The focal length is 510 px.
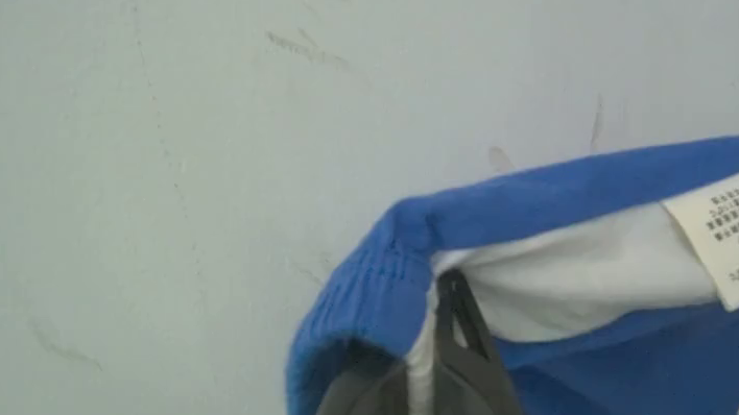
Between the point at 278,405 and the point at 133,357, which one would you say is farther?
the point at 278,405

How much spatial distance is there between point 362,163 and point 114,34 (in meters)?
0.105

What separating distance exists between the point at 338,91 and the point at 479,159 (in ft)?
0.255

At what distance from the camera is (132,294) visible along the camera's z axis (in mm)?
192

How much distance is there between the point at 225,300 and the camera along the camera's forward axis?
0.203 meters

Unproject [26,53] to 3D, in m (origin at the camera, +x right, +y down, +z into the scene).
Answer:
(-0.115, -0.052, 0.184)

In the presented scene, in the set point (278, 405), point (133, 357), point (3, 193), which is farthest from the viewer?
point (278, 405)

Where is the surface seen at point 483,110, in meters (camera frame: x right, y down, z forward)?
(0.057, -0.049, 0.252)

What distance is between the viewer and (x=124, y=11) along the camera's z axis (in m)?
0.198

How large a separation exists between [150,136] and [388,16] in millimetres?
112

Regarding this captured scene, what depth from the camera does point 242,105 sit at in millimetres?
217

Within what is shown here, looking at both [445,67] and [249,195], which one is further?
[445,67]

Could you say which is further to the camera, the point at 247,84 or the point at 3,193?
the point at 247,84

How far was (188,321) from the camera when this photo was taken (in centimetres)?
20.1

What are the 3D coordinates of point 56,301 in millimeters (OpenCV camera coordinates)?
(-105, 32, 185)

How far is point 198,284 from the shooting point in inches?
7.75

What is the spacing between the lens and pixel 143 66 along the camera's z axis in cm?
20.3

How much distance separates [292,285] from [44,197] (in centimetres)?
8.8

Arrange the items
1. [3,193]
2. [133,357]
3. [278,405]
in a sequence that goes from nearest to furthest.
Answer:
[3,193]
[133,357]
[278,405]

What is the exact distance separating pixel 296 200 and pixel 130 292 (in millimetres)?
68

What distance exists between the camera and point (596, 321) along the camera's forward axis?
0.118 meters

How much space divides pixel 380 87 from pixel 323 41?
0.032 metres

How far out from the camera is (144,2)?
0.200 m
